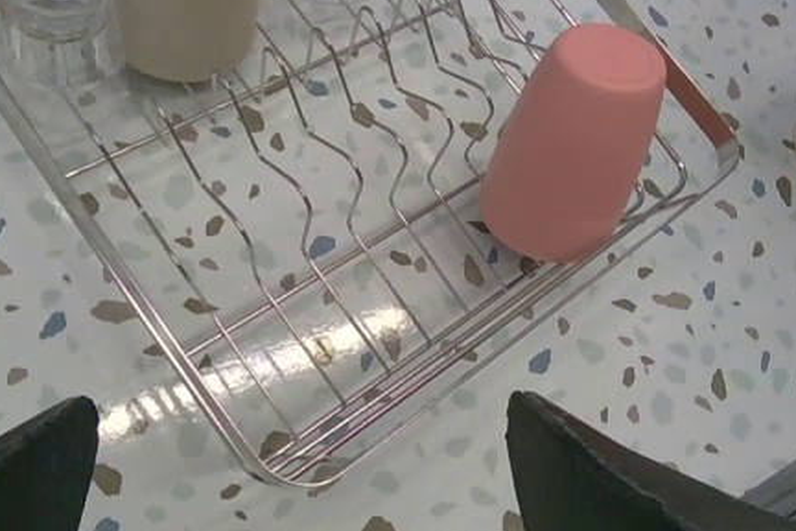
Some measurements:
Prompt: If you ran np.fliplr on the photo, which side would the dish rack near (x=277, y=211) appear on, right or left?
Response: right

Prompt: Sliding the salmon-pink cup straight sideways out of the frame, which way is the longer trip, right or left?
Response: left

